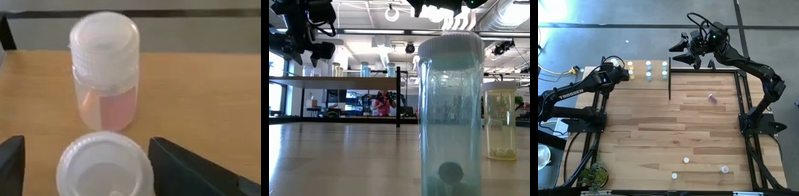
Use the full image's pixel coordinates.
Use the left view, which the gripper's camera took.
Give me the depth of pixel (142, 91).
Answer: 19.8 centimeters
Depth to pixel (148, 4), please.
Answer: 190.4 centimeters
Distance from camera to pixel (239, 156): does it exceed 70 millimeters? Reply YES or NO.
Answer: YES
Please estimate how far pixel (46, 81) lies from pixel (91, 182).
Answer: 10.7 centimeters
